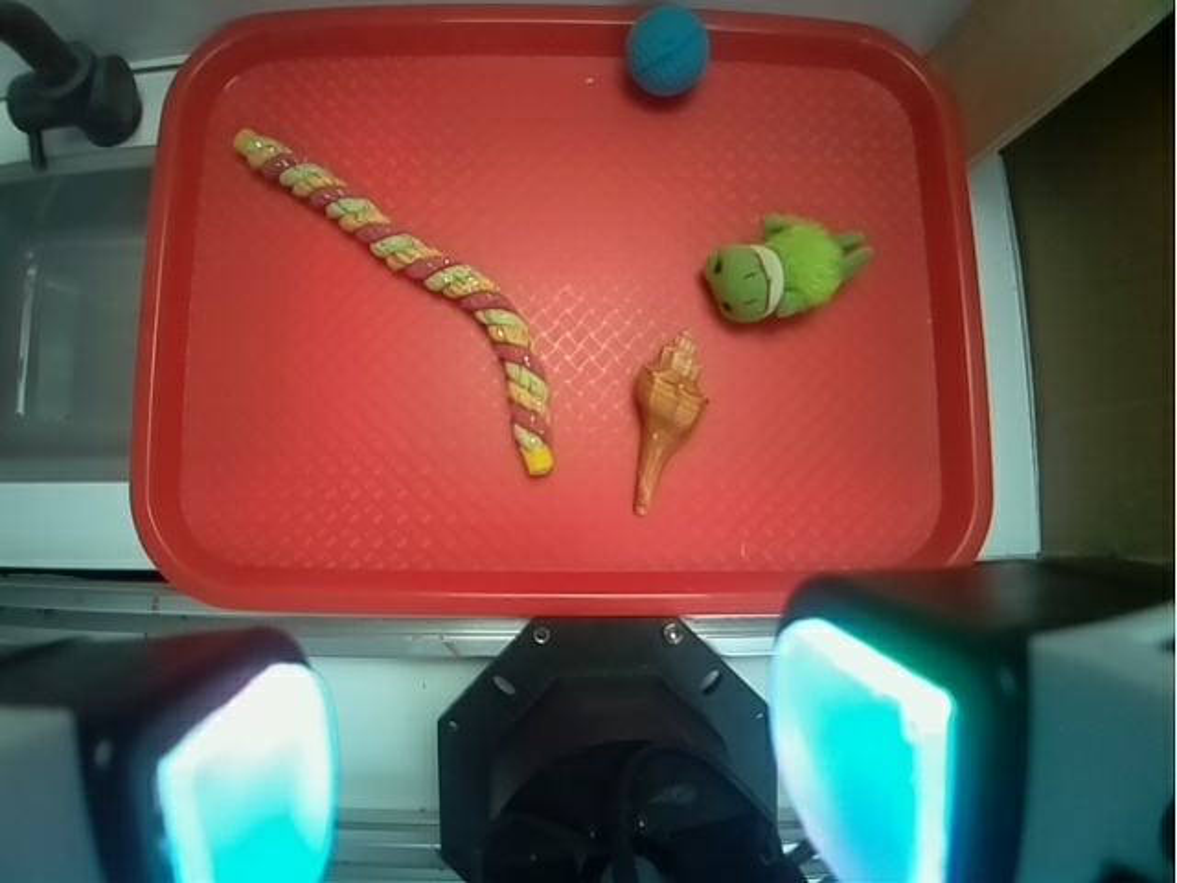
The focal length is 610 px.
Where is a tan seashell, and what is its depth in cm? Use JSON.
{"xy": [666, 416], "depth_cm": 28.1}
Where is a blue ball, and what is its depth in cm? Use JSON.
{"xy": [666, 48], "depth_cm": 27.7}
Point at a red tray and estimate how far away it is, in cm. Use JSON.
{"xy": [370, 517], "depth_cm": 28.7}
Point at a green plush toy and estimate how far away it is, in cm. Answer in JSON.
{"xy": [782, 271], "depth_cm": 25.9}
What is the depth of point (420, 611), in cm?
27.8
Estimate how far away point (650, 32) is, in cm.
27.8
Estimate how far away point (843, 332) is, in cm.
29.9
